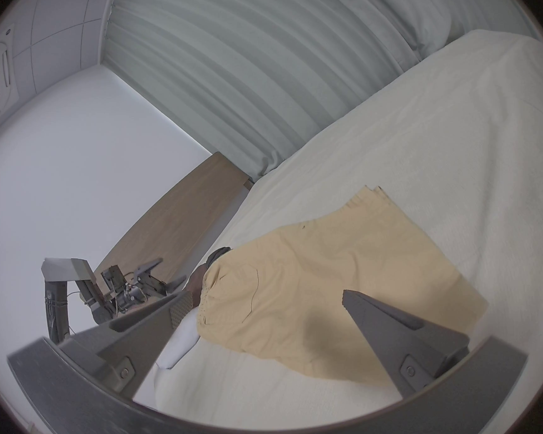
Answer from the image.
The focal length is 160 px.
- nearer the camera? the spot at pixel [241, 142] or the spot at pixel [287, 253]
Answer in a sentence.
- Between the spot at pixel [241, 142] and the spot at pixel [287, 253], the lens is nearest to the spot at pixel [287, 253].
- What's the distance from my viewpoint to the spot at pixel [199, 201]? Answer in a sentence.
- In camera coordinates, the spot at pixel [199, 201] has a depth of 114.2 cm.
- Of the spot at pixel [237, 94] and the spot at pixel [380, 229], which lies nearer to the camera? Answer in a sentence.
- Comparing the spot at pixel [237, 94] and the spot at pixel [380, 229], the smaller distance from the camera belongs to the spot at pixel [380, 229].
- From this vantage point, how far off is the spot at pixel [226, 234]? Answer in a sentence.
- The spot at pixel [226, 234] sits 91.5 cm from the camera.
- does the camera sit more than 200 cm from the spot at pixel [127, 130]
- nope
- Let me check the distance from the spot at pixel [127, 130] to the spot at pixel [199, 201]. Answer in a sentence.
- From the spot at pixel [127, 130] to the spot at pixel [199, 201] it is 93.9 cm.
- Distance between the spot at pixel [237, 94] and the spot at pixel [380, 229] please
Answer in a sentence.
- The direct distance between the spot at pixel [237, 94] and the spot at pixel [380, 229] works out to 124.0 cm.
